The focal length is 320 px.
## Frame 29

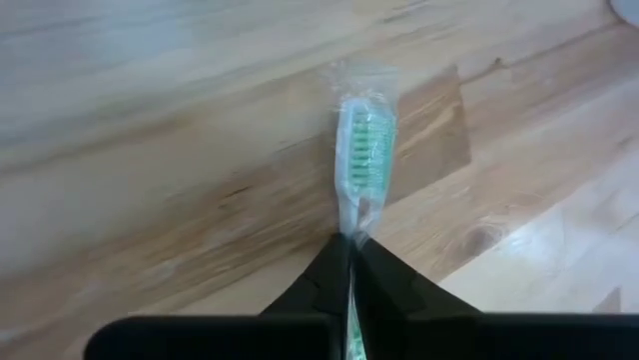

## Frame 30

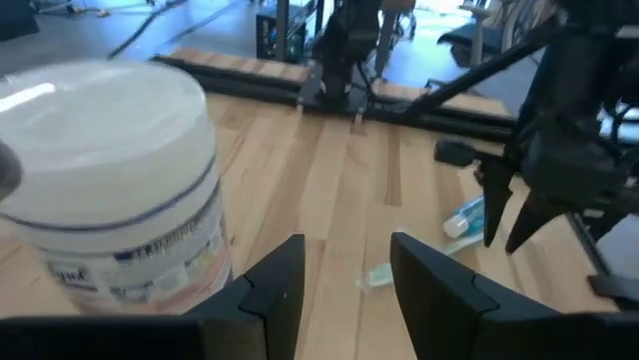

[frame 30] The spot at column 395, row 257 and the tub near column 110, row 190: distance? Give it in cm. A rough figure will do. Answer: 12
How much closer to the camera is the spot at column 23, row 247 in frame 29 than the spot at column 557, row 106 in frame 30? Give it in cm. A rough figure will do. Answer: 19
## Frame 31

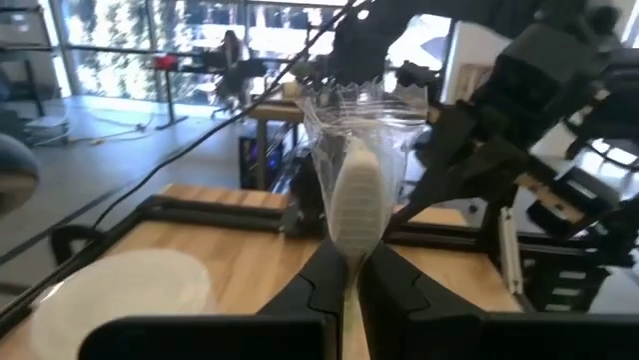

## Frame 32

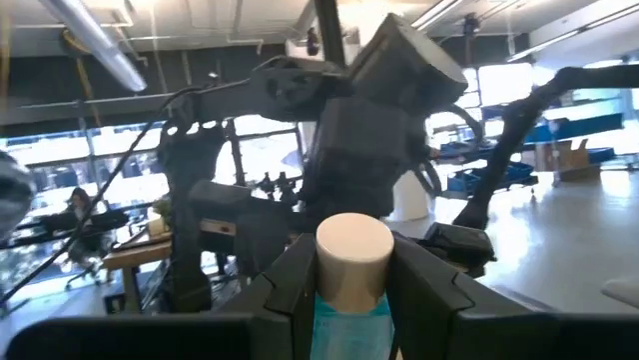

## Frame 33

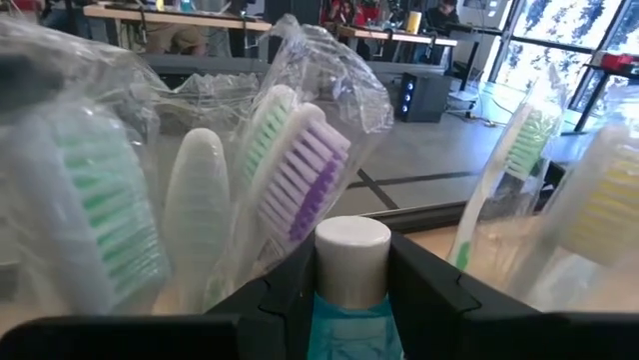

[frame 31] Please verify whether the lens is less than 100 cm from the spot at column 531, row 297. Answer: Yes
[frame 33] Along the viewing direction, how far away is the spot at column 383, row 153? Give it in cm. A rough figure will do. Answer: 243
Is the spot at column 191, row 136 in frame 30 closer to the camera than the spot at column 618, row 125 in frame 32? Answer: Yes
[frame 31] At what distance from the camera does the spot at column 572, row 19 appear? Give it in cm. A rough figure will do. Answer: 24
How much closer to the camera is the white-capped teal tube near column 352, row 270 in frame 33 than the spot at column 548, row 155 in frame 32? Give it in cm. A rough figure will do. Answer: 480
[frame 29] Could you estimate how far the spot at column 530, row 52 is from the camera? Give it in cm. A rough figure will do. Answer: 14
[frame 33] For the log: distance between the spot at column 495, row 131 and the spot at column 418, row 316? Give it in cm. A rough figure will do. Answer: 339
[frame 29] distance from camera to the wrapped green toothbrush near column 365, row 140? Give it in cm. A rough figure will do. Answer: 11
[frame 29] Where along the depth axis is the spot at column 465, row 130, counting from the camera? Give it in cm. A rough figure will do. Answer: 13
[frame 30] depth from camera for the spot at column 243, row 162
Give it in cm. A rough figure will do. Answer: 47
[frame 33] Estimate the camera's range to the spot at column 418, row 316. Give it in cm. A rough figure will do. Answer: 8
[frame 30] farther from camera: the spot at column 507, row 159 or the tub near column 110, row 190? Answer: spot at column 507, row 159
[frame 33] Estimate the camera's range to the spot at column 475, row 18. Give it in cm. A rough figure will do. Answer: 404
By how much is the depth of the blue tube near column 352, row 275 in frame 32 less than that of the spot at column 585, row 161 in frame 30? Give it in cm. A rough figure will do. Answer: 14
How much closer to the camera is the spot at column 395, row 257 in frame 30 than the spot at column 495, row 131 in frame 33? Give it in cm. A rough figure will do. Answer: 292
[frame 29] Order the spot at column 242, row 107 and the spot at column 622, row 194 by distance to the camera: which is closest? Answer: spot at column 242, row 107
